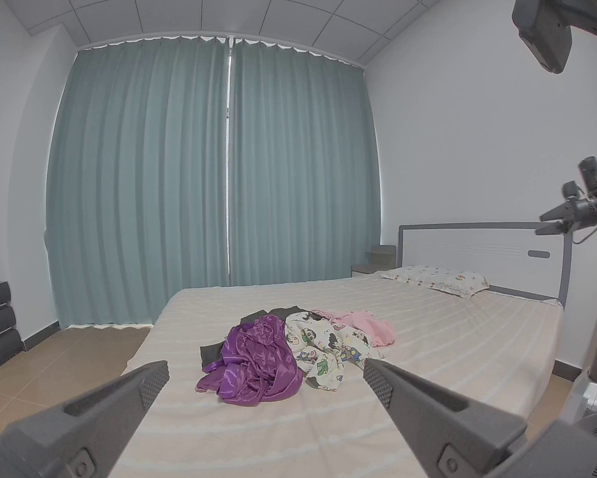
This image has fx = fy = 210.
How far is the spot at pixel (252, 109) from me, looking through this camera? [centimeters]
174.3 cm.

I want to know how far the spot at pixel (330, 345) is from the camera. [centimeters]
51.7 cm.

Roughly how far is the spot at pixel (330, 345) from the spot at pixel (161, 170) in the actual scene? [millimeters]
1748 mm.

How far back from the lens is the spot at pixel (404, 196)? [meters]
1.979 m.

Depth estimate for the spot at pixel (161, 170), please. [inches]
57.0 in.

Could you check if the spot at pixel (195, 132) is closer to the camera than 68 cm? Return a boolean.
False

